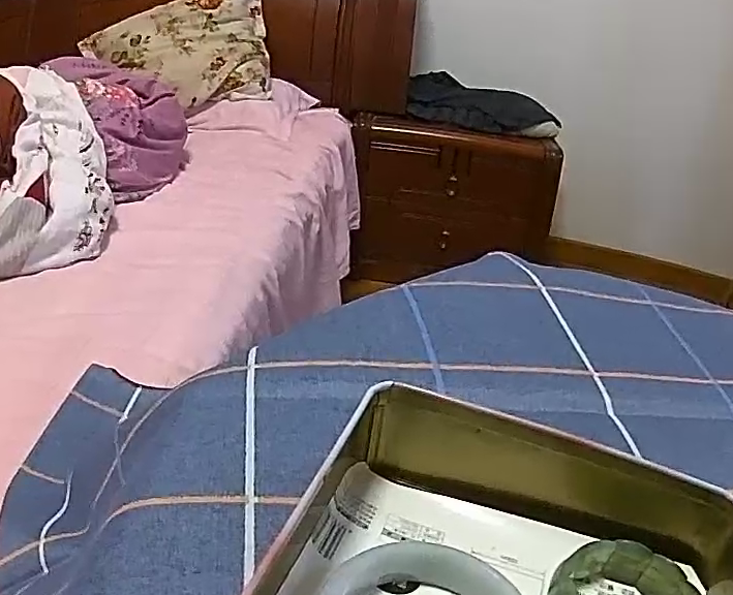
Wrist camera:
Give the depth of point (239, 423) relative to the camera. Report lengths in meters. Maybe 0.263 m.
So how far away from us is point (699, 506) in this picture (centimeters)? Approximately 20.3 cm.
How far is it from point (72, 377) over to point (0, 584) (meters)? Just about 0.250 m.
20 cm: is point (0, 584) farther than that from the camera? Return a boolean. true
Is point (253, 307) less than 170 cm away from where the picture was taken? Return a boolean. true
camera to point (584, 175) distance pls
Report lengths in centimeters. I'd estimate 199.3 cm.
